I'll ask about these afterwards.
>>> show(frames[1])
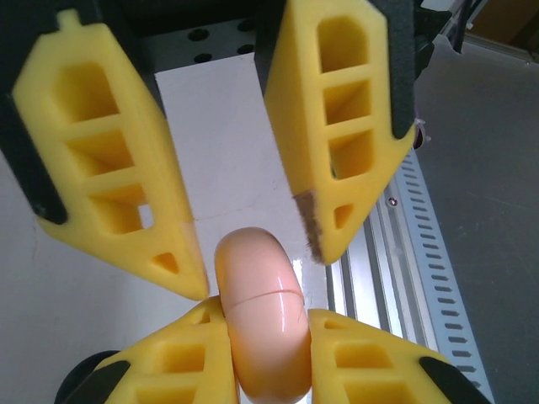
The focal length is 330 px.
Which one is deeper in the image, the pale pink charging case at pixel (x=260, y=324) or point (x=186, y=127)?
point (x=186, y=127)
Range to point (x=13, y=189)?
9.7 inches
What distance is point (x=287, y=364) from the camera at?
2.8 inches
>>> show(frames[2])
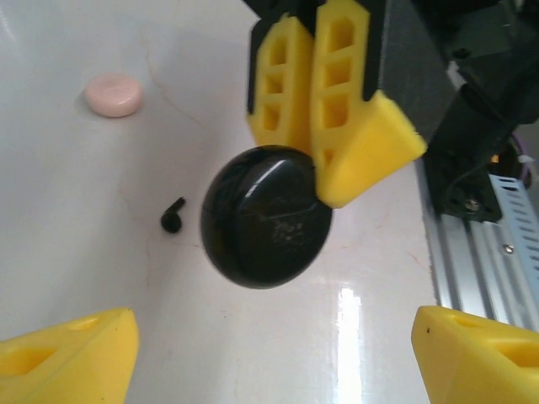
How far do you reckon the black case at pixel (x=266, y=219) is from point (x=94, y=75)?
12.7 inches
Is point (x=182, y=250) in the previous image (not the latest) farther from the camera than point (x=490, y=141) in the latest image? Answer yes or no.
no
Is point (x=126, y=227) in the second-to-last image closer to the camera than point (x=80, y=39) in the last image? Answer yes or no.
yes
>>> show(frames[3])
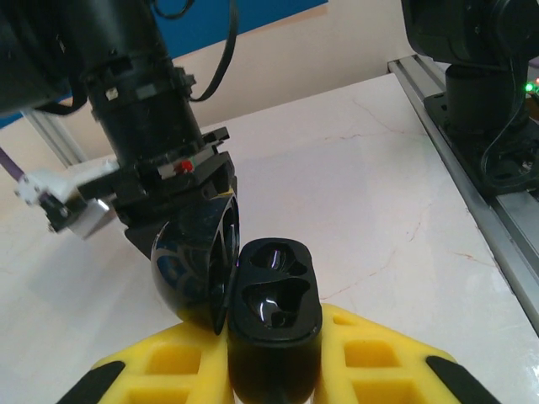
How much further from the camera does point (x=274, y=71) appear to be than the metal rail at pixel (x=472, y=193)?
14.1 inches
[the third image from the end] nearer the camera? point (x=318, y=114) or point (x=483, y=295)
point (x=318, y=114)
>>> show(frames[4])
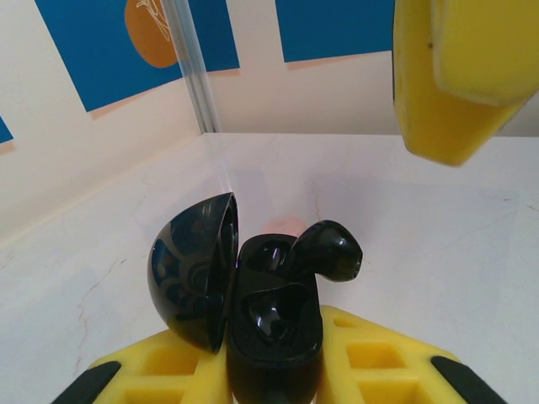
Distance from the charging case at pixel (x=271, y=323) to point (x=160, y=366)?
1.0 inches
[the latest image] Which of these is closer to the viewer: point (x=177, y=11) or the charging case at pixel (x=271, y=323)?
the charging case at pixel (x=271, y=323)
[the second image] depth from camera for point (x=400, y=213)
12.1 inches
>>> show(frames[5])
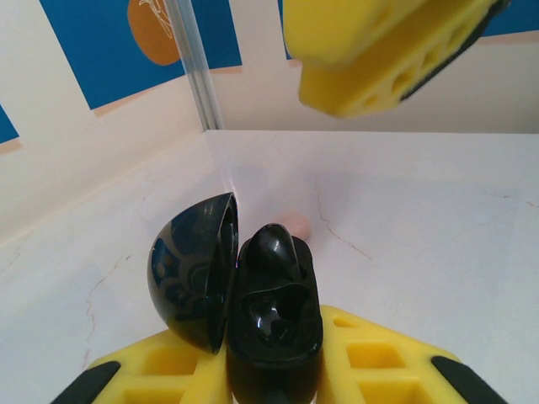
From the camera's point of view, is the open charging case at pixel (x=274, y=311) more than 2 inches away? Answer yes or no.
yes
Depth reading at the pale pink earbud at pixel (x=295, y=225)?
13.9 inches
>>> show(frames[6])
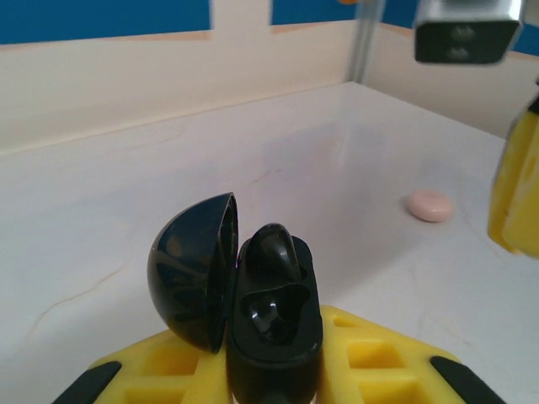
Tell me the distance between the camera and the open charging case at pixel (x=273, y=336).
2.8 inches
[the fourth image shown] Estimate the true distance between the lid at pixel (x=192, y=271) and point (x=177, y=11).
31.1 inches
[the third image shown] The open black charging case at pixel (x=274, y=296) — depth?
3.1 inches
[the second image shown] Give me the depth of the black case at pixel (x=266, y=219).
3.9 inches
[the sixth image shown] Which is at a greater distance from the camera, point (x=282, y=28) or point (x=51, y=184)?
point (x=282, y=28)
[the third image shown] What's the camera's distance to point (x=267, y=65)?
24.3 inches
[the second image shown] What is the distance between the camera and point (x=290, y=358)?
8.5 inches
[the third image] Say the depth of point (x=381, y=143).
14.7 inches
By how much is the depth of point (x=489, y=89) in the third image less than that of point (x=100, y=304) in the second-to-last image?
2.3 inches
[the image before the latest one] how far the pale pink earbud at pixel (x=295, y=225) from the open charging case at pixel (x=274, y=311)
10.9 inches
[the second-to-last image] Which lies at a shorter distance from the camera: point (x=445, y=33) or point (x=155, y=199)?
point (x=445, y=33)
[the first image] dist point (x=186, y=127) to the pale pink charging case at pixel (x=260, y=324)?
11.3 inches
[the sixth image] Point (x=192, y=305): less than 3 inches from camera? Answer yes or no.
yes
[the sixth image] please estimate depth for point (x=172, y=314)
2.5 inches
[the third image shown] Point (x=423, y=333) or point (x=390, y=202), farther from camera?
point (x=390, y=202)
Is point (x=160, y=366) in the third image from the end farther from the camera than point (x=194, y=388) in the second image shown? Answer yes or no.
no
